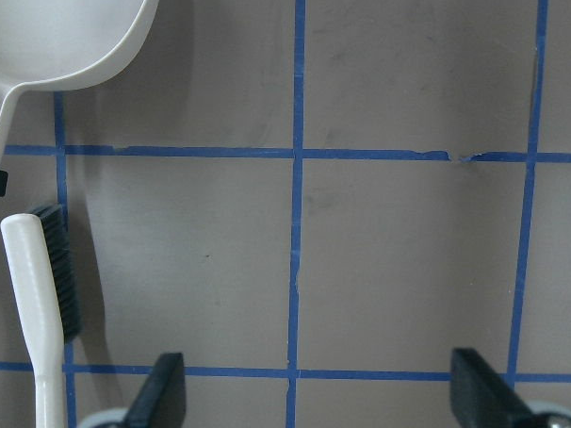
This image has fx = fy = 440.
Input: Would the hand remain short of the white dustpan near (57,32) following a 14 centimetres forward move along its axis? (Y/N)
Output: Y
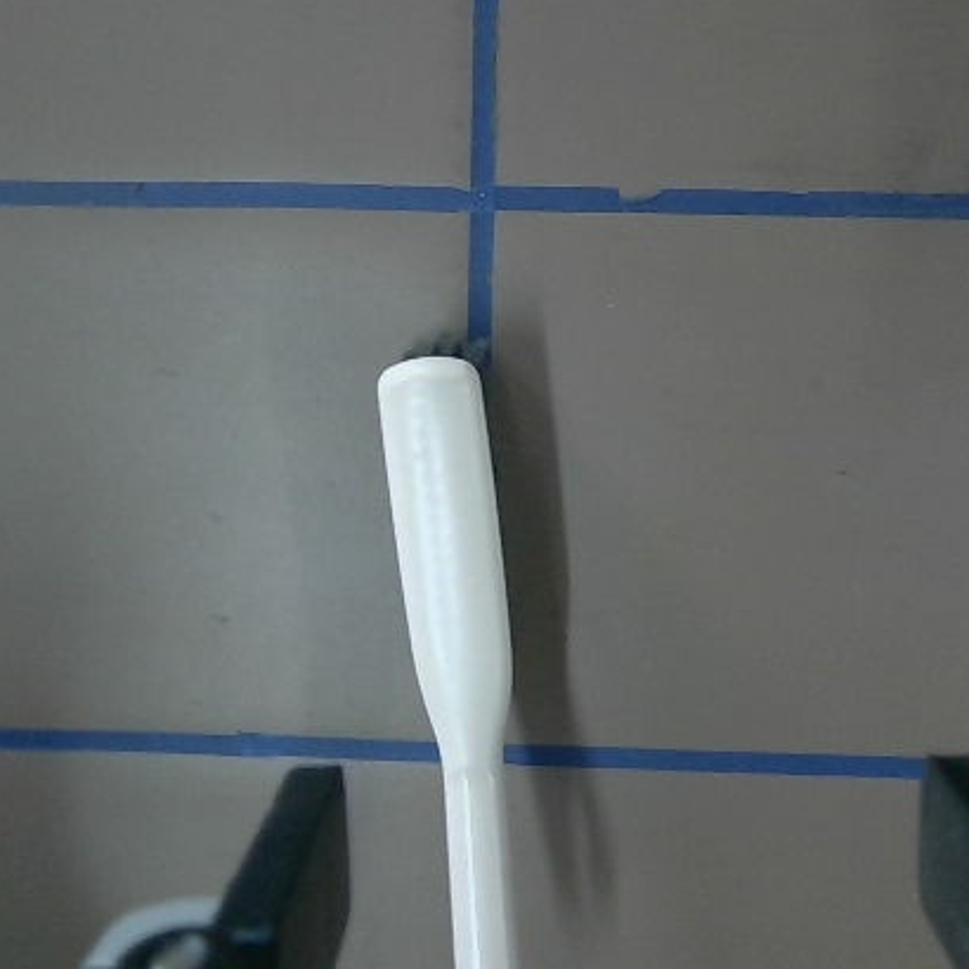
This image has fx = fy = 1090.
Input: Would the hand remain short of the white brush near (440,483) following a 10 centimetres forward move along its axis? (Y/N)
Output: Y
